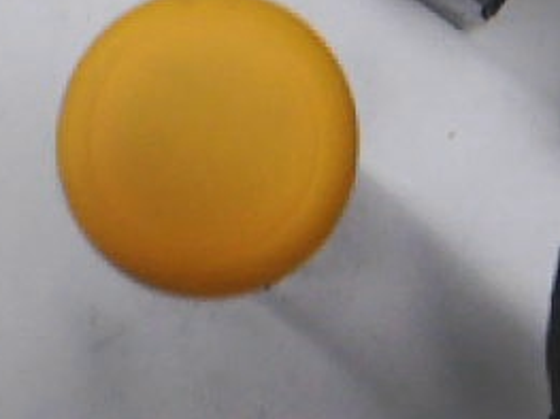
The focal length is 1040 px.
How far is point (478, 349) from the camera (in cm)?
19.6
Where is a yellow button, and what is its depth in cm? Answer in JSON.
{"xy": [209, 132], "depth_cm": 12.8}
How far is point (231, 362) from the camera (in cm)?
19.8
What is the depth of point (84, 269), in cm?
20.2
